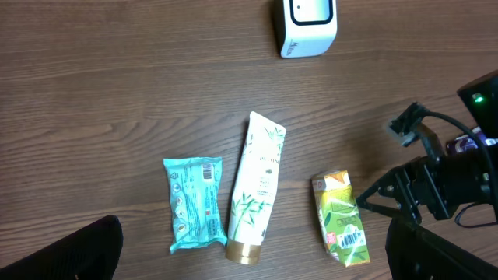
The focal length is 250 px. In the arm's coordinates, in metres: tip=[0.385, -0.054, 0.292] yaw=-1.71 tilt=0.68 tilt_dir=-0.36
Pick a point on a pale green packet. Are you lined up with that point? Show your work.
Pale green packet: pixel (194, 173)
Spot straight below the gripper: (214, 203)
Gap right in the picture ≈ -0.029 m
Gap up in the picture ≈ 0.041 m
Picture right, in the arm's axes = (cos(yaw), sin(yaw)) = (cos(-1.71), sin(-1.71)) = (-0.139, -0.990)
Picture up, in the arm's axes = (-sin(yaw), cos(yaw)) = (0.990, -0.139)
Move = gap right * picture right + gap up * picture up = -0.029 * (-0.139, -0.990) + 0.041 * (0.990, -0.139) = (0.045, 0.023) m
Target = tip + move = (0.385, -0.054) + (0.045, 0.023) = (0.430, -0.031) m
Length of the move = sqrt(0.045^2 + 0.023^2) = 0.051 m
Lined up (within 0.02 m)? 0.051 >= 0.02, so no
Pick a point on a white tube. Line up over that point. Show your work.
White tube: pixel (254, 190)
Spot straight below the gripper: (214, 203)
Gap right in the picture ≈ 0.057 m
Gap up in the picture ≈ 0.019 m
Picture right, in the arm's axes = (cos(yaw), sin(yaw)) = (cos(-1.71), sin(-1.71)) = (-0.139, -0.990)
Picture up, in the arm's axes = (-sin(yaw), cos(yaw)) = (0.990, -0.139)
Move = gap right * picture right + gap up * picture up = 0.057 * (-0.139, -0.990) + 0.019 * (0.990, -0.139) = (0.011, -0.059) m
Target = tip + move = (0.385, -0.054) + (0.011, -0.059) = (0.396, -0.113) m
Length of the move = sqrt(0.011^2 + (-0.059)^2) = 0.060 m
Lined up before moving (within 0.02 m)? 0.060 >= 0.02, so no
